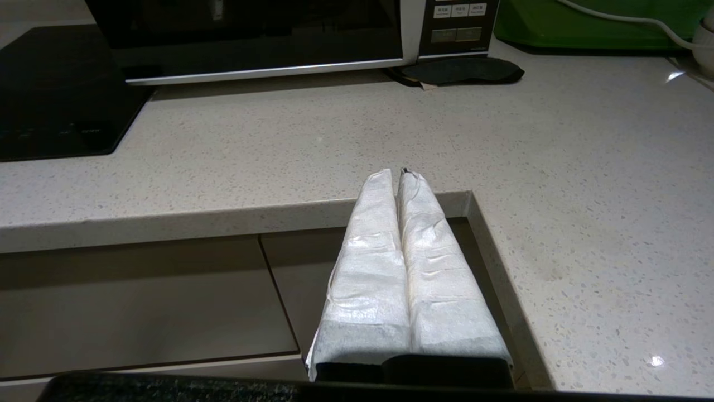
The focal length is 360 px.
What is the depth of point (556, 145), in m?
0.38
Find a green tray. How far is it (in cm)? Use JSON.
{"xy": [536, 23], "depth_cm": 56.3}
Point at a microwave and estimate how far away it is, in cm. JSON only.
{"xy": [182, 41], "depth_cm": 41.7}
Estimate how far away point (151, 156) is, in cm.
37.7
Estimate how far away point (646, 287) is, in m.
0.27
